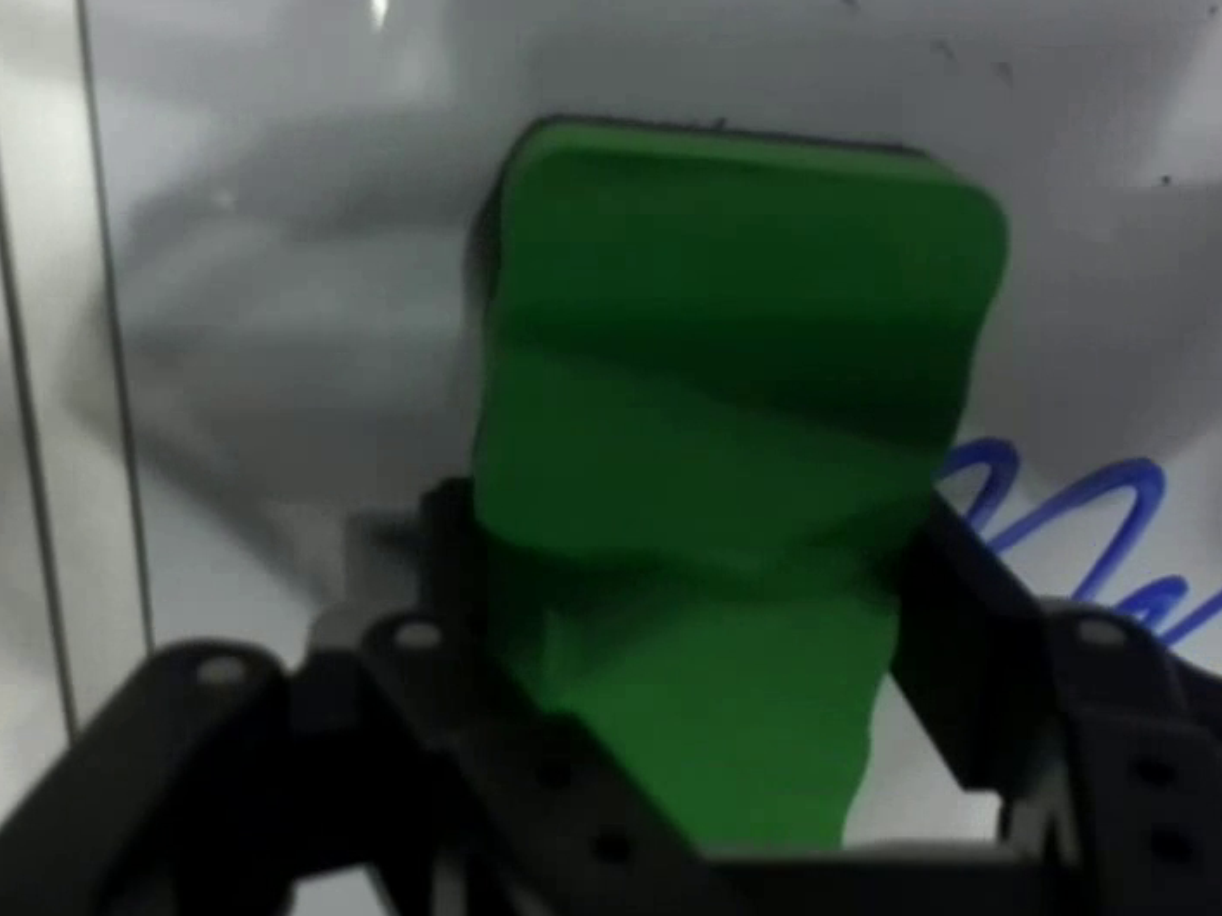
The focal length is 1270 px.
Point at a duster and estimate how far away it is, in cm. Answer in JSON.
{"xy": [745, 372], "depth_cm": 14.2}
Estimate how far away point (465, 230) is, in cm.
15.7
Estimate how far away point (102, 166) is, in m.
0.15
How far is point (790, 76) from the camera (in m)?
0.15
